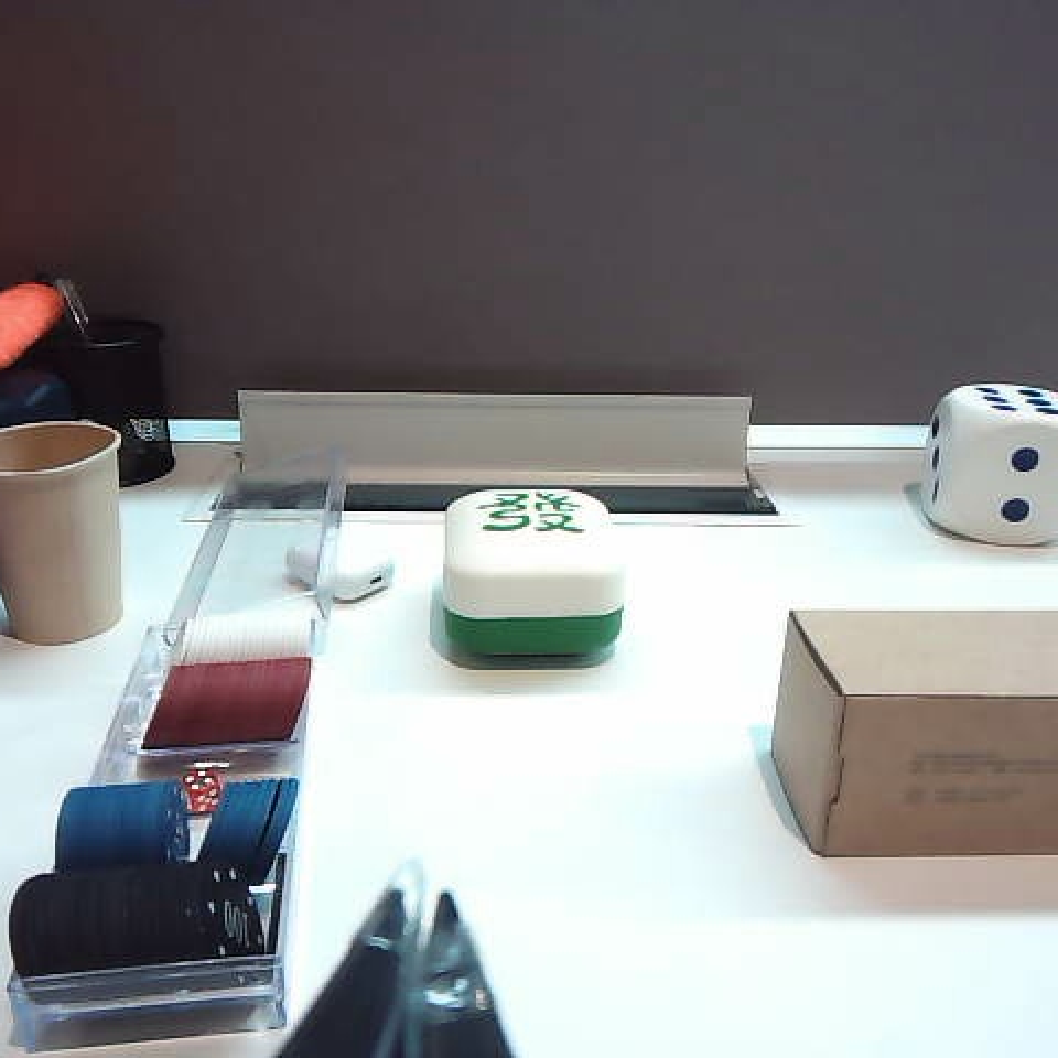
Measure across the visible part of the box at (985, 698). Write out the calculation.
True span: about 9.0 cm
Endpoints: (985, 611), (985, 854)
Span in pixels = 854 - 611 = 243 px
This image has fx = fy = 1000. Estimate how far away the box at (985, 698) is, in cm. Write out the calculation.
Depth = focal length * true span / span in pixels = 1000 * 9.0 / 243 = 37.0 cm
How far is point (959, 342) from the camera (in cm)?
73.9
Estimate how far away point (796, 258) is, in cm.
71.0
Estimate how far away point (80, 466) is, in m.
0.461
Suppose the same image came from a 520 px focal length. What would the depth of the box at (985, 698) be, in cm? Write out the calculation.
Depth = focal length * true span / span in pixels = 520 * 9.0 / 243 = 19.3 cm
